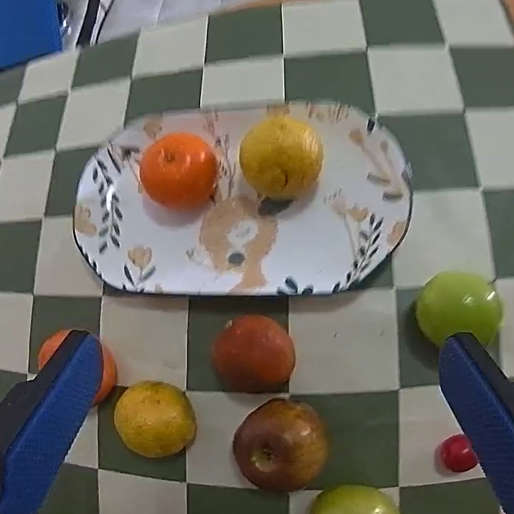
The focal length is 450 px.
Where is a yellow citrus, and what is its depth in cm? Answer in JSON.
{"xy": [280, 157], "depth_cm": 30.5}
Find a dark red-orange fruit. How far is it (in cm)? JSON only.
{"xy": [252, 353], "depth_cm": 27.4}
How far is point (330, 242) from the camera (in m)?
0.333
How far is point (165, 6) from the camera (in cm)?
88.5
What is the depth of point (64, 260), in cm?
37.8
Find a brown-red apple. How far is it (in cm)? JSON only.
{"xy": [280, 445], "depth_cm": 24.9}
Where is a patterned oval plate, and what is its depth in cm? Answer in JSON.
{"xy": [332, 249], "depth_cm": 33.0}
